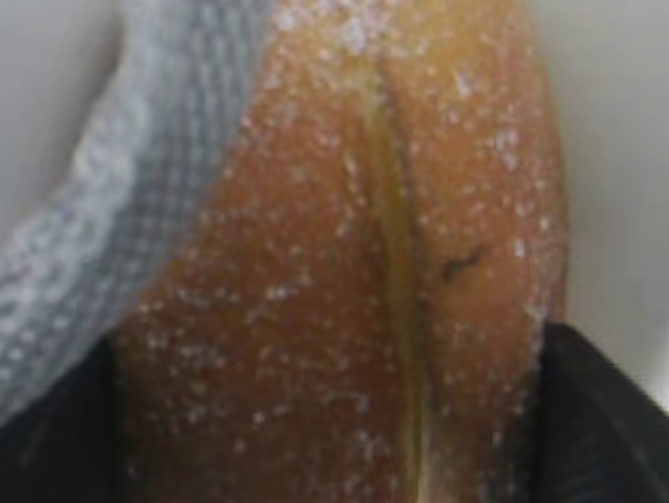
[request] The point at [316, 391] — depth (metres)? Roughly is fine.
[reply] 0.10
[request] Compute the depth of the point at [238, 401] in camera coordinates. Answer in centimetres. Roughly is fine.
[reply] 10
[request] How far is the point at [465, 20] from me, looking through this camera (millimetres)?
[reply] 102
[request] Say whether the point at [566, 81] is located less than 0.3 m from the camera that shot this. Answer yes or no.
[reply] yes
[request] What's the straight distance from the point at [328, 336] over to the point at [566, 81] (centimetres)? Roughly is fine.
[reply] 6
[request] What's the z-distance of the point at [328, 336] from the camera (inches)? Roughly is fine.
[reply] 4
